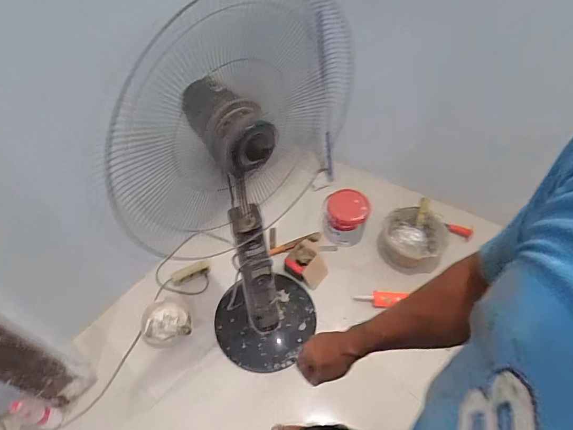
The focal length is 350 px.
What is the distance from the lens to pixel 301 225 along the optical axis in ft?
5.700

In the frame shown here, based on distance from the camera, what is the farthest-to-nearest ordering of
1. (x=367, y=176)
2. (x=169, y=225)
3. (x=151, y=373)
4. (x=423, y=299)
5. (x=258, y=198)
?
(x=367, y=176) > (x=151, y=373) > (x=258, y=198) > (x=169, y=225) > (x=423, y=299)

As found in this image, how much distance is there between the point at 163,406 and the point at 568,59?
1.714 m

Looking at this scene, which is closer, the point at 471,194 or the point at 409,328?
the point at 409,328

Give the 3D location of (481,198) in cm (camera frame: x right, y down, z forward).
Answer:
(82.5, -7.2, 152.9)

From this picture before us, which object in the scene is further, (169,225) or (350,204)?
(350,204)

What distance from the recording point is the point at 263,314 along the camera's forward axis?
4.126ft

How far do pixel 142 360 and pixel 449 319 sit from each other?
45.62 inches

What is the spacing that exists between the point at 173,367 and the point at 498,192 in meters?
1.470

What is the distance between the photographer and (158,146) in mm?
569

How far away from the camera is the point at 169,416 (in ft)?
3.935

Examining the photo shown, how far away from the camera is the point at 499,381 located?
0.233 meters

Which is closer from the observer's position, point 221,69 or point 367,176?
point 221,69

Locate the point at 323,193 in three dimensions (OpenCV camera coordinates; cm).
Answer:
(17.8, -10.8, 173.0)

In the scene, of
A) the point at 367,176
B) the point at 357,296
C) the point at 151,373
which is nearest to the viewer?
the point at 151,373

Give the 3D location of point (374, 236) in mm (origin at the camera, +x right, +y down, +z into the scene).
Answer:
(384, 95, 1563)

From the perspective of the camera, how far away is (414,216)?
150.4cm

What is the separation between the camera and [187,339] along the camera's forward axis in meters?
1.317

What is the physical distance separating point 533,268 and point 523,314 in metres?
0.032

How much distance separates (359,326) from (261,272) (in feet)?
1.381

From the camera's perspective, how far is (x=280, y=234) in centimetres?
171.5

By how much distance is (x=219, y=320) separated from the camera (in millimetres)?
1363

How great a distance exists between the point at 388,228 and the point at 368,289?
266 mm
